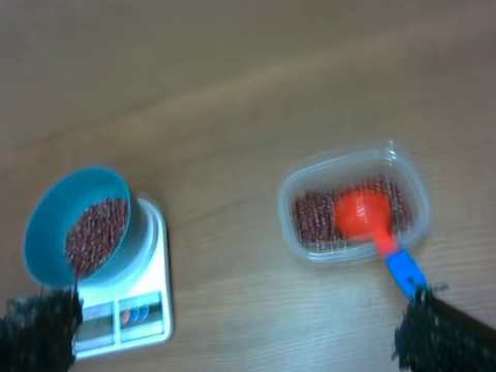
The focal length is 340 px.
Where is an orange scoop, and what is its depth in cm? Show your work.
Pixel: (362, 211)
Edges: (340, 230), (389, 220)
Span in the image = √((389 − 340)² + (230 − 220)²) = 50 px
True span ≈ 5.4 cm
Distance = focal length × true span / span in the image = 340 × 5.4 / 50 = 36.7 cm
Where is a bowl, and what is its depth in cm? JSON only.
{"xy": [90, 185], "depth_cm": 49.6}
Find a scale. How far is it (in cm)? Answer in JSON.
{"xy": [127, 303], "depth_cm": 45.5}
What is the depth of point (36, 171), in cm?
66.6
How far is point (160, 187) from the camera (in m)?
0.555
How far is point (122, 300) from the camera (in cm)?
45.8
